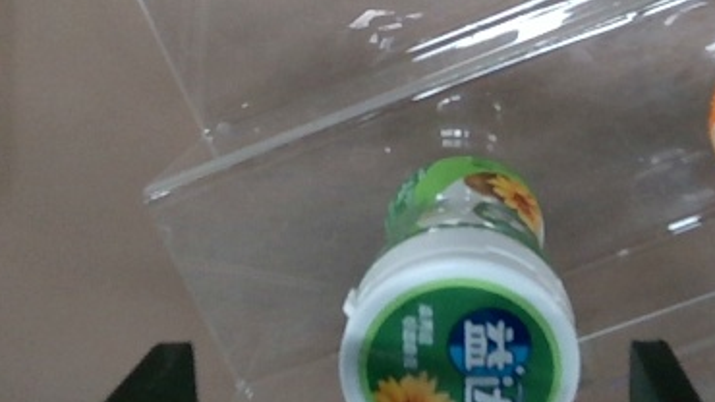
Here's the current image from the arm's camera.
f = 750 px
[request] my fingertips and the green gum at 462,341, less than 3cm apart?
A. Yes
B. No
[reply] A. Yes
